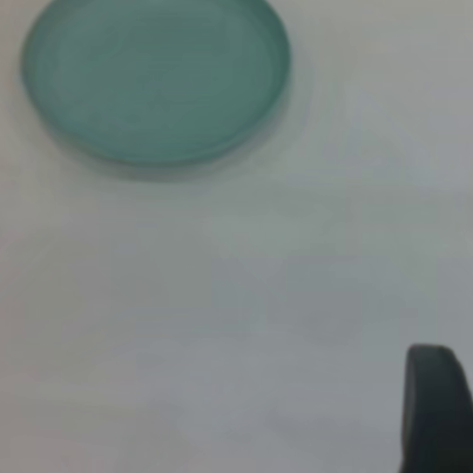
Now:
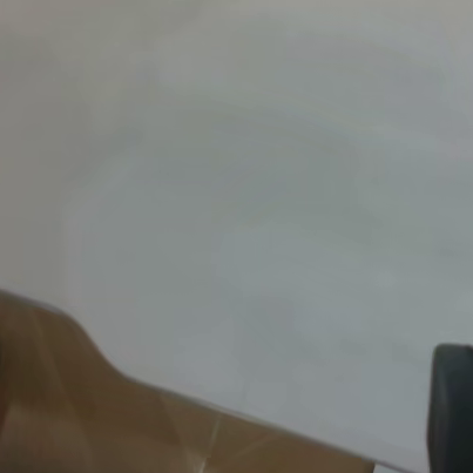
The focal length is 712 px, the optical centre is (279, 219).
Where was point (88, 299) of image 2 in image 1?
out of view
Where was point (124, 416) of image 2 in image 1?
out of view
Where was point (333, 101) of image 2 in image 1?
[171, 201]
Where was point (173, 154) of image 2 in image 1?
[18, 285]
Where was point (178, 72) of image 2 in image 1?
[12, 204]
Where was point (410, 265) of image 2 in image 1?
[273, 339]
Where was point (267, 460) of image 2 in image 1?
out of view
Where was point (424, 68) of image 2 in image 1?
[250, 155]
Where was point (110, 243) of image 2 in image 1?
out of view
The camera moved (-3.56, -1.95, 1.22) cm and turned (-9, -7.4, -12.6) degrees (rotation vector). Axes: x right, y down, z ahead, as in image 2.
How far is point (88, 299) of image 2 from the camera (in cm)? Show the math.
Same point in image 1: out of view, so can't triangulate
Estimated depth ≈ 43.1 cm
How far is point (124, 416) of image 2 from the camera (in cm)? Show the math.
Same point in image 1: out of view, so can't triangulate
Estimated depth ≈ 123.1 cm
